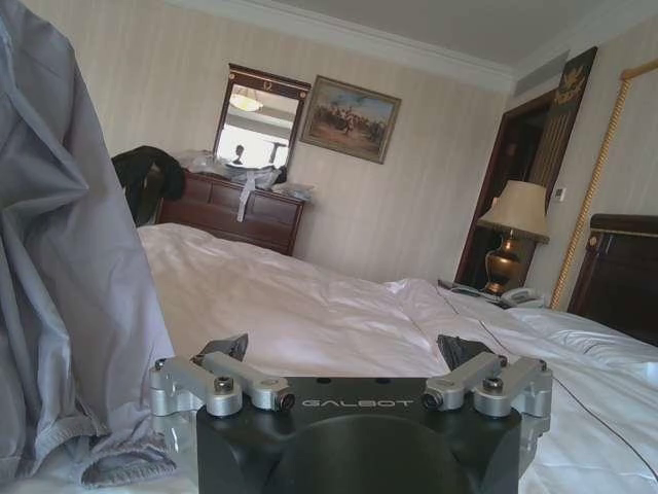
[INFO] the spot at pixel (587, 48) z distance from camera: 2.64 metres
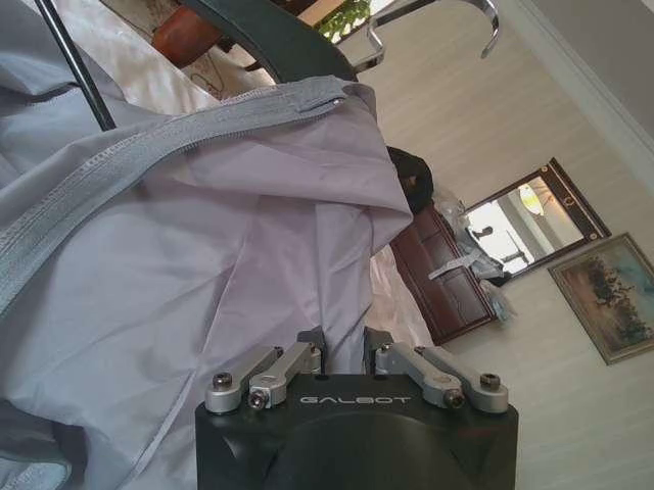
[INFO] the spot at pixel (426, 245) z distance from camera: 3.15 metres
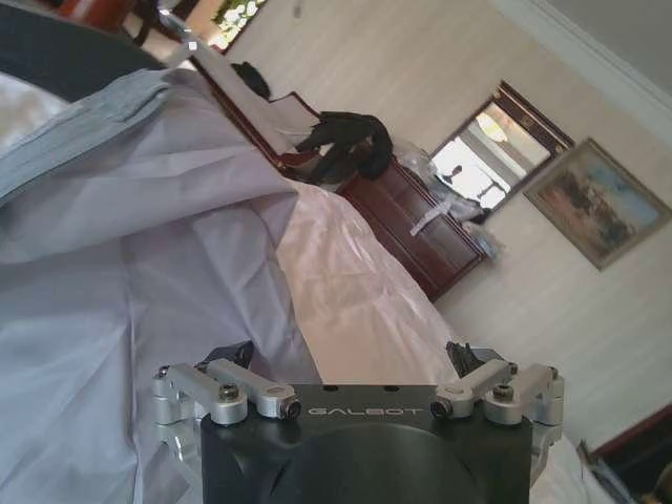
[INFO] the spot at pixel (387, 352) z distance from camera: 0.88 metres
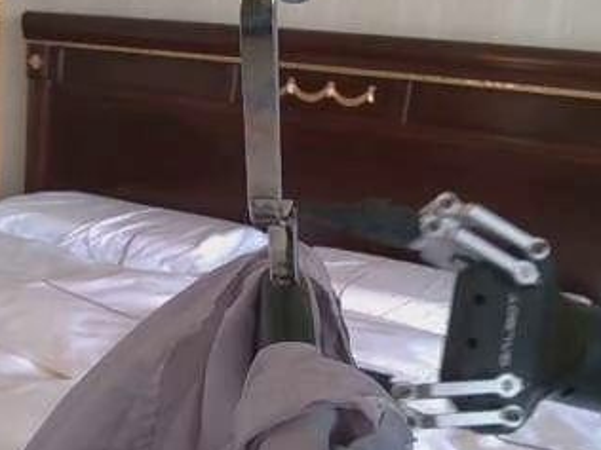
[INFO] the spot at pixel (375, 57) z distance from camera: 1.93 metres
